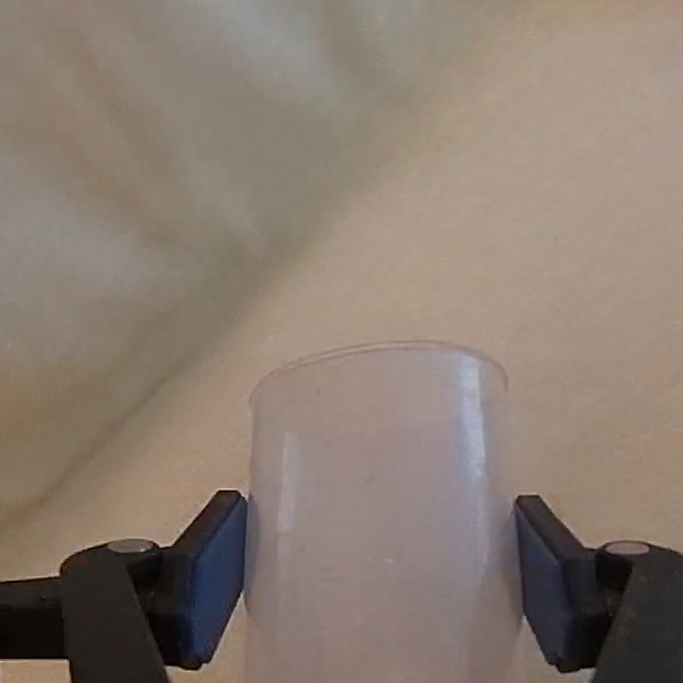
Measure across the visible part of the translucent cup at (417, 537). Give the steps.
Real size ≈ 4.3 cm
Edge pixels: (247, 539), (513, 537)
Apparent size = sqrt((513 - 247)^2 + (539 - 537)^2) = 266 px
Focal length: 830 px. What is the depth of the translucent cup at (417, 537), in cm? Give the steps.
Depth = focal length * real size / apparent size = 830 * 4.3 / 266 = 13.4 cm
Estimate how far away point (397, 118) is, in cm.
35.3
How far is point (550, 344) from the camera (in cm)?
26.8
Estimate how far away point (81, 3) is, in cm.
22.0
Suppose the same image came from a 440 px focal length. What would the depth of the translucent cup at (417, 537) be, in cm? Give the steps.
Depth = focal length * real size / apparent size = 440 * 4.3 / 266 = 7.1 cm
